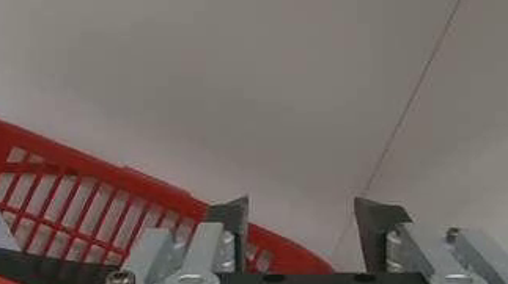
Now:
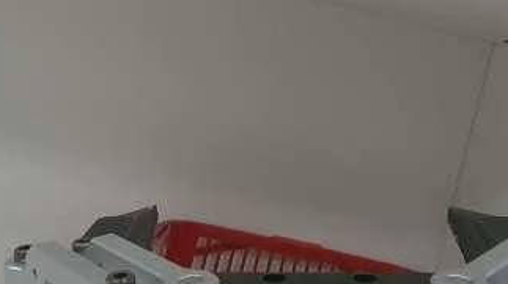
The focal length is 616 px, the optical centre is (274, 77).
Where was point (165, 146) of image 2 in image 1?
out of view
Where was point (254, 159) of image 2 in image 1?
[117, 55]
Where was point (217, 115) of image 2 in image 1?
out of view
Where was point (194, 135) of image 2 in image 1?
[37, 3]
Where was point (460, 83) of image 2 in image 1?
[420, 13]
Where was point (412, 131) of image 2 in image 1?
[344, 63]
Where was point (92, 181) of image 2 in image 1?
out of view
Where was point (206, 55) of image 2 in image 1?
out of view
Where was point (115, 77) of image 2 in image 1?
out of view
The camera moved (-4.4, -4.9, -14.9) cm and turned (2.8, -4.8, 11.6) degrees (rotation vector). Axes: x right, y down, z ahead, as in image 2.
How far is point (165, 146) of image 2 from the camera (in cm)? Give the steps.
Match in image 1: out of view, so can't triangulate
Depth by eye ~ 51.4 cm
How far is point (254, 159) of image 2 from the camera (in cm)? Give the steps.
Match in image 1: (117, 55)
Lens distortion: small
Corrected for the turn = (117, 55) rotated by (-2.8, 4.8, -11.6) degrees = (172, 111)
Parallax in x = 172 - 254 = -82 px
Pixels from centre = 172 - 274 = -102 px
Depth = (focal length * move right - pixels from centre * move ahead) / parallax = (616 * (-4.4) - (-102) * (-14.9)) / (-82) = (-2710.4 - 1519.8) / (-82) = -4230.2 / (-82) = 51.6 cm
